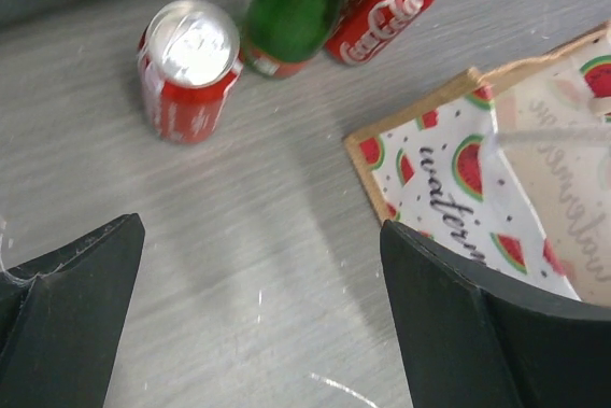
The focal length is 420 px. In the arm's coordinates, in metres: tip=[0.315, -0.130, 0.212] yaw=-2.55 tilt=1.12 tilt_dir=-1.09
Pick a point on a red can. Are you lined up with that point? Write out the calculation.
Red can: pixel (188, 64)
Spot straight below the gripper: (207, 253)
Gap right in the picture ~ -0.026 m
Gap up in the picture ~ 0.103 m
Picture right, in the arm's axes = (cos(yaw), sin(yaw)) = (cos(-2.55), sin(-2.55)) = (-0.830, -0.558)
Picture up, in the arm's axes = (-sin(yaw), cos(yaw)) = (0.558, -0.830)
Move = gap right * picture right + gap up * picture up = -0.026 * (-0.830, -0.558) + 0.103 * (0.558, -0.830) = (0.079, -0.071) m
Target = tip + move = (0.315, -0.130) + (0.079, -0.071) = (0.394, -0.201) m
Length of the move = sqrt(0.079**2 + (-0.071)**2) = 0.106 m
Lined up (within 0.02 m)? 0.106 >= 0.02, so no
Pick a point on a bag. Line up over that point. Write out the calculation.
Bag: pixel (495, 165)
Spot straight below the gripper: (207, 253)
Gap right in the picture ~ 0.157 m
Gap up in the picture ~ 0.049 m
Picture right, in the arm's axes = (cos(yaw), sin(yaw)) = (cos(-2.55), sin(-2.55)) = (-0.830, -0.558)
Picture up, in the arm's axes = (-sin(yaw), cos(yaw)) = (0.558, -0.830)
Move = gap right * picture right + gap up * picture up = 0.157 * (-0.830, -0.558) + 0.049 * (0.558, -0.830) = (-0.103, -0.128) m
Target = tip + move = (0.315, -0.130) + (-0.103, -0.128) = (0.212, -0.258) m
Length of the move = sqrt((-0.103)**2 + (-0.128)**2) = 0.164 m
Lined up before moving (within 0.02 m)? 0.164 >= 0.02, so no
